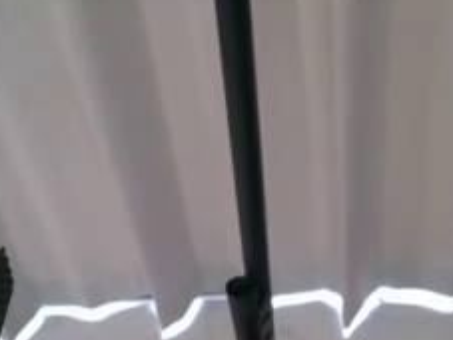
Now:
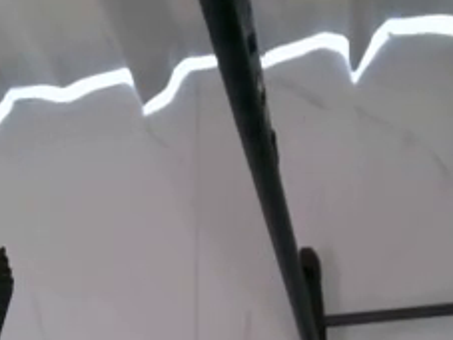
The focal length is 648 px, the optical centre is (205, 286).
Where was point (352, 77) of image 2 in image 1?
[344, 333]
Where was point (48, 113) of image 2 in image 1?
[75, 331]
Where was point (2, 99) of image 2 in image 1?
[36, 314]
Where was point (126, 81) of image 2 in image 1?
[149, 304]
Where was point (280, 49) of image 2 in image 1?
[282, 297]
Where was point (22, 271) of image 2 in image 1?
out of view
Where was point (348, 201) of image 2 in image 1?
out of view
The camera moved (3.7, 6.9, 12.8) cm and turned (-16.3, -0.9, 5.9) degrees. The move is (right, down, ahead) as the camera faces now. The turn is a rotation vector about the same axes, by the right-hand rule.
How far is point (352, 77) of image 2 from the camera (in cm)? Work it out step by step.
Match in image 1: (344, 333)
Lens distortion: small
Without the rotation = (344, 333) rotated by (16.3, 0.9, -5.9) degrees = (353, 131)
Parallax in y = 131 − 77 = 54 px
Pixels from centre = 131 − 286 = -155 px
Depth = (focal length × move down − pixels from centre × move ahead) ÷ parallax = (648 × 6.9 − (-155) × 12.8) ÷ 54 = (4471.2 − (-1984)) ÷ 54 = 6455.2 ÷ 54 = 119.5 cm
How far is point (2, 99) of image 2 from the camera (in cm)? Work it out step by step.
Match in image 1: (36, 314)
Lens distortion: small
Without the rotation = (36, 314) rotated by (16.3, 0.9, -5.9) degrees = (37, 145)
Parallax in y = 145 − 99 = 46 px
Pixels from centre = 145 − 286 = -141 px
Depth = (focal length × move down − pixels from centre × move ahead) ÷ parallax = (648 × 6.9 − (-141) × 12.8) ÷ 46 = (4471.2 − (-1804.8)) ÷ 46 = 6276 ÷ 46 = 136.4 cm
